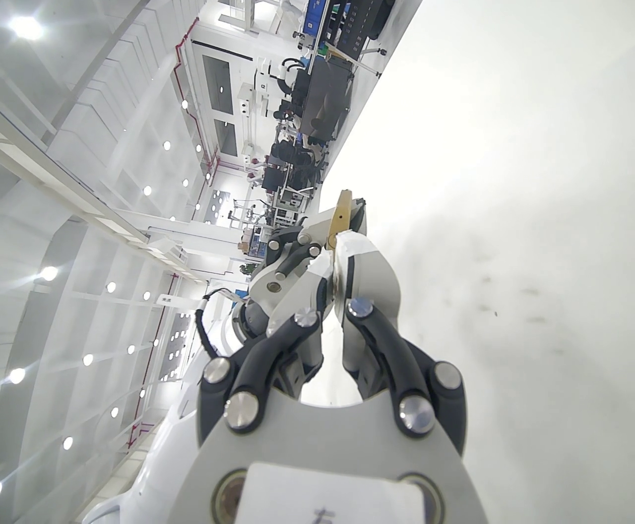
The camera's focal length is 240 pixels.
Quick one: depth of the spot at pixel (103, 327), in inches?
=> 153.2 in
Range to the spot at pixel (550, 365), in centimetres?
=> 10.1 cm
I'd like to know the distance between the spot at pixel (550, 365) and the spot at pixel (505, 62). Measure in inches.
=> 7.3 in
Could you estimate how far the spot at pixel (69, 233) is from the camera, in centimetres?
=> 299.3 cm
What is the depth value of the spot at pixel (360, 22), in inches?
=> 78.3 in
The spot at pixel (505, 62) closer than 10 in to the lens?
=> Yep
